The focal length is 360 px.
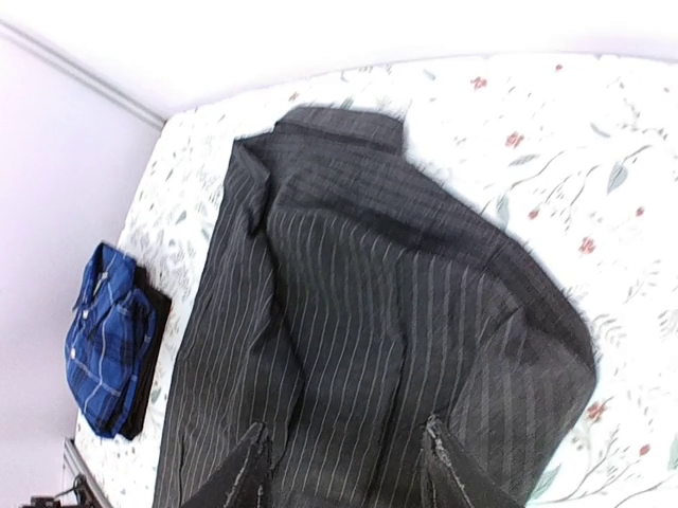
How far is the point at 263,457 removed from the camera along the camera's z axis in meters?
0.082

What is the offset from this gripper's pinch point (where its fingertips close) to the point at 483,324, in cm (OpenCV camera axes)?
(9.0, -0.6, 12.4)

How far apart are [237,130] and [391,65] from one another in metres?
0.236

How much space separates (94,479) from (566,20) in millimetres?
923

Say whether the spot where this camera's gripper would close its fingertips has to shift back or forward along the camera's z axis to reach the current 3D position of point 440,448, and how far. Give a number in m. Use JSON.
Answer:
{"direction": "back", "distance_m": 0.019}

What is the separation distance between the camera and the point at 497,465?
179 mm

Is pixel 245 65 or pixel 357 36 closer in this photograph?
pixel 357 36

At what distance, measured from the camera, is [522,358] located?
0.652ft

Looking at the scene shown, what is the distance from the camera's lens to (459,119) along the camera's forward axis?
0.978ft

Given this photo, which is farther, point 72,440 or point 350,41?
point 72,440

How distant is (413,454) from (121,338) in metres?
0.375

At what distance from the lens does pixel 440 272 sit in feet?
0.772

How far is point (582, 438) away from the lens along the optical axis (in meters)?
0.177

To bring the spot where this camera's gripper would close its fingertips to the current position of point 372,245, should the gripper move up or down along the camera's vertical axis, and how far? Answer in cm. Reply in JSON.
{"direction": "up", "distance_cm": 5.7}

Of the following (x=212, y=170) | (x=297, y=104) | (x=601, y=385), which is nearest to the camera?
(x=601, y=385)

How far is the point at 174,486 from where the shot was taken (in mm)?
332

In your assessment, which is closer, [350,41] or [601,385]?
[601,385]

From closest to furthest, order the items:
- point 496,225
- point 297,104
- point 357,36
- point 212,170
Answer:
point 496,225
point 357,36
point 297,104
point 212,170

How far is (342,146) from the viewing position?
34.1cm

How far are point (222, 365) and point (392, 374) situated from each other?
177 millimetres

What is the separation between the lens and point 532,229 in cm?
23.8

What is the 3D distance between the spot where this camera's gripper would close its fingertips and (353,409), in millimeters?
186

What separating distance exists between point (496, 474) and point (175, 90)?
0.691 meters

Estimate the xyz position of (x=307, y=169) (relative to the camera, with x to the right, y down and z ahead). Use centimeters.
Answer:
(-3.2, -8.1, 34.8)

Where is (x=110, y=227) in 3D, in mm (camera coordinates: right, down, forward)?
(-469, -51, 633)

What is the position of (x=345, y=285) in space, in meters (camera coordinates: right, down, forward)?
(0.004, 0.026, 0.284)

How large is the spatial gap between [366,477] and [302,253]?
19.1 cm
